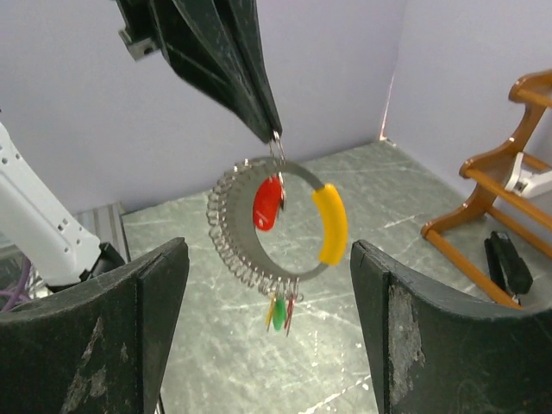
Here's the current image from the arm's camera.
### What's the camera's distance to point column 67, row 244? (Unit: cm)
40.0 centimetres

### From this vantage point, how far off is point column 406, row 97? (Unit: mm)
868 millimetres

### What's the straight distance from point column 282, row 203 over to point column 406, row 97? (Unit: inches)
30.2 inches

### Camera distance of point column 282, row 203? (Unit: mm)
226 millimetres

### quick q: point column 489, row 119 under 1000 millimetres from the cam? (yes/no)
yes

